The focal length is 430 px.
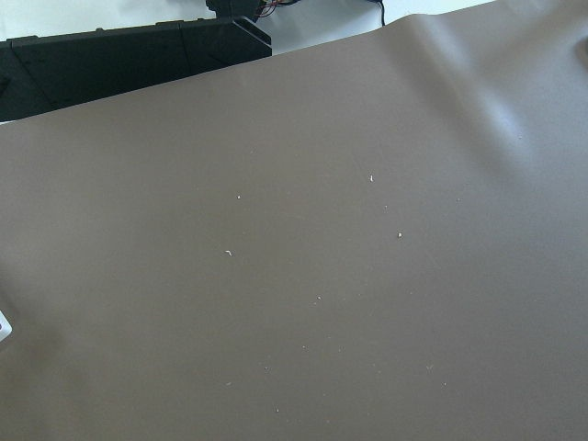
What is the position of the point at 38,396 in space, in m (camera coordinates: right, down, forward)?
(-0.223, 0.151, 0.371)

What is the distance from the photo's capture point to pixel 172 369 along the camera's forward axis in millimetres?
384

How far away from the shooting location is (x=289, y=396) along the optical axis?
1.244 feet

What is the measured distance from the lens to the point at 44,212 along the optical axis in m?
0.441

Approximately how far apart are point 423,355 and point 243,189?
0.802 feet

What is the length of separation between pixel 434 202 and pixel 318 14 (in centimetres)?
42.5

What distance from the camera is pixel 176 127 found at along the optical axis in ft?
1.608

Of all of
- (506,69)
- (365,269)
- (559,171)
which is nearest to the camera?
(365,269)

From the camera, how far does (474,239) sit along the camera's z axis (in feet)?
1.473

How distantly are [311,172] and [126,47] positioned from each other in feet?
0.859

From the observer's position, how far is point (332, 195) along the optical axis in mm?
463

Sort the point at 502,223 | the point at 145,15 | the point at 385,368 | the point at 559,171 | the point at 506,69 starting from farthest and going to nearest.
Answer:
1. the point at 145,15
2. the point at 506,69
3. the point at 559,171
4. the point at 502,223
5. the point at 385,368

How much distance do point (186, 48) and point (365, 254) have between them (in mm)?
325

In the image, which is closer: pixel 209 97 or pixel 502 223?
pixel 502 223

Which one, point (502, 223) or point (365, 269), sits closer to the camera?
point (365, 269)

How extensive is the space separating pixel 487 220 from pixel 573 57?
0.946 ft

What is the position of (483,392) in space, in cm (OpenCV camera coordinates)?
(17.2, 15.4, 38.7)

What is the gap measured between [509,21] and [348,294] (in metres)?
0.451

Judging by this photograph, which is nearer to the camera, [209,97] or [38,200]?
[38,200]

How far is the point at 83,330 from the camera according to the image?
39.5 cm

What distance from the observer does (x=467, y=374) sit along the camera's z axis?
39.3 cm

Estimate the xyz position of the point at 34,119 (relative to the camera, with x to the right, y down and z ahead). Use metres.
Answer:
(-0.297, -0.118, 0.487)

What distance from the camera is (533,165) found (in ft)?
1.606
